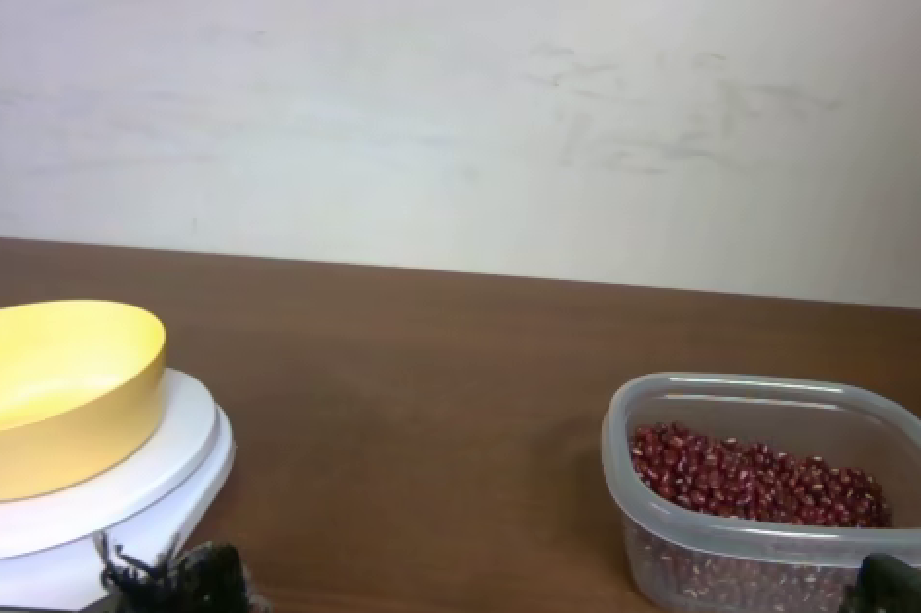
Q: If a hook dragged the pale-yellow bowl at [49, 366] horizontally until it lined up with the picture's centre, would it move right or left?
A: right
Q: Sliding the white scale at [16, 551] straight sideways out of the frame, which way is the longer trip, right or left?
A: right
